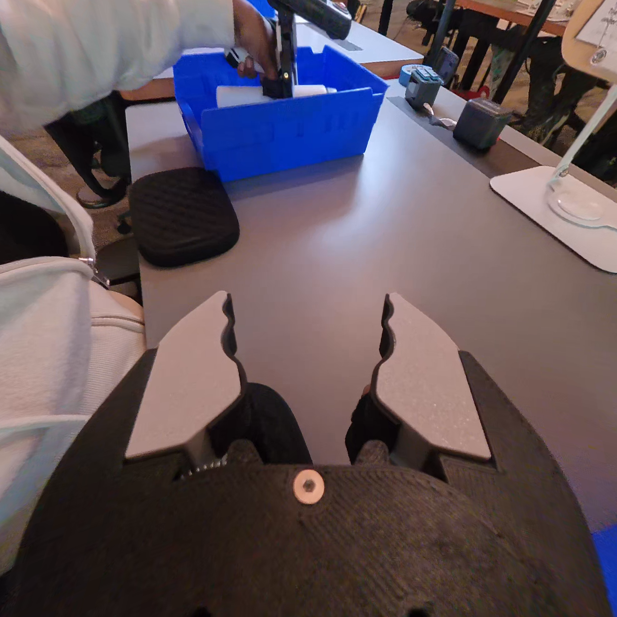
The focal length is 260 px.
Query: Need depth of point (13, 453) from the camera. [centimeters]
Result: 15.8 centimeters.
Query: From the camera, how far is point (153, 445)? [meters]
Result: 0.060 meters.
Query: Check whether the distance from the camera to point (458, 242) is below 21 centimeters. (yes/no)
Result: No.
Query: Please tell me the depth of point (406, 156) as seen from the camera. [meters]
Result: 0.478 meters.
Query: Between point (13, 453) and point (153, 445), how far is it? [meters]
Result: 0.183 meters.
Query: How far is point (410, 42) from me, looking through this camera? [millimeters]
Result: 3048 millimeters.
